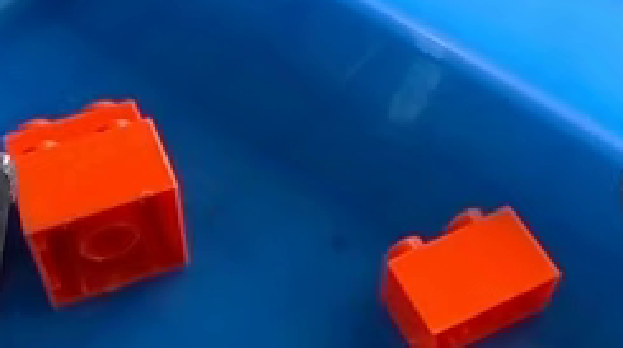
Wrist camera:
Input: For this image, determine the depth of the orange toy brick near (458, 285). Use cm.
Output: 19.6 cm or so.
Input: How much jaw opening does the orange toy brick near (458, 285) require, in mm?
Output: Approximately 21 mm.
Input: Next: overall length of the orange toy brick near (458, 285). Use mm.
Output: My estimate is 32 mm.
